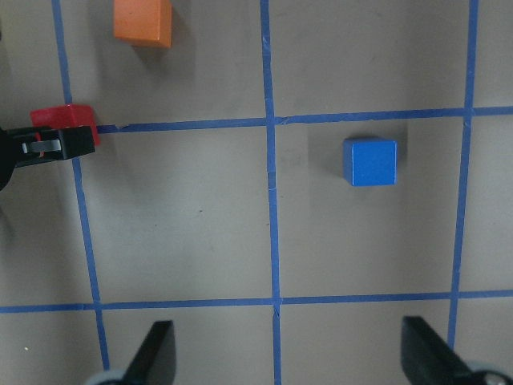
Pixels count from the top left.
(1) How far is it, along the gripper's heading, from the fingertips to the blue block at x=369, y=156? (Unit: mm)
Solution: 259mm
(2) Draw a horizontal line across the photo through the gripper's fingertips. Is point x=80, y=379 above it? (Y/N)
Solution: N
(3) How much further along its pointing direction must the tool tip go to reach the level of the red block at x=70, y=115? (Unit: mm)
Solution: 258mm
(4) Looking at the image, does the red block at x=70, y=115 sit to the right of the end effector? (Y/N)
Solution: N
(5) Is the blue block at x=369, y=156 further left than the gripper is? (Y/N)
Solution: N
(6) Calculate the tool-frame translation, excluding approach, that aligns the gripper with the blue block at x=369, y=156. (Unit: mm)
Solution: right: 109mm, up: 72mm
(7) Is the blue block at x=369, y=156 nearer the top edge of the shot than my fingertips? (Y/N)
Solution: Y
